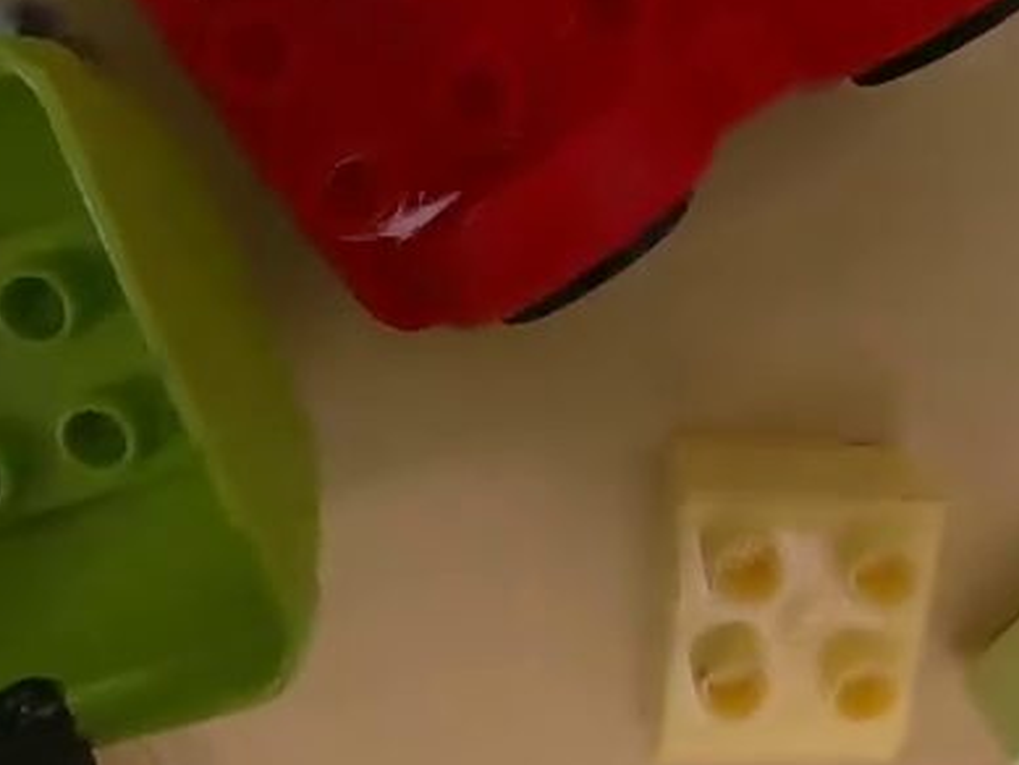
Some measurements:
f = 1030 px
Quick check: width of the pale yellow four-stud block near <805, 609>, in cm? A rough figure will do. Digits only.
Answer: 3
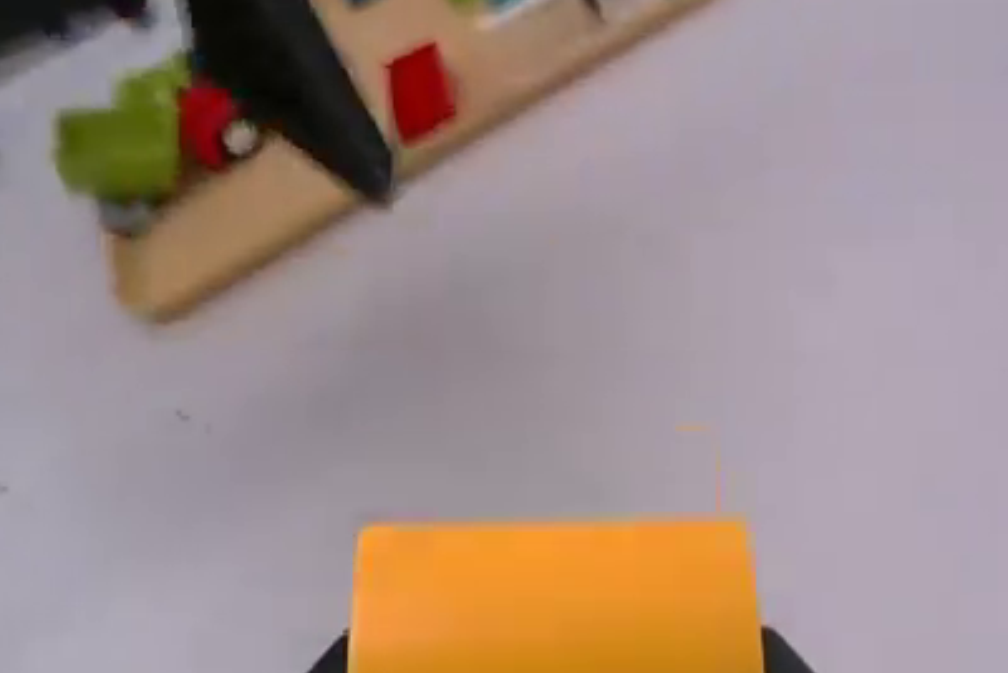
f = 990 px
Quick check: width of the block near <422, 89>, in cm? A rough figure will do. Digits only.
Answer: 3
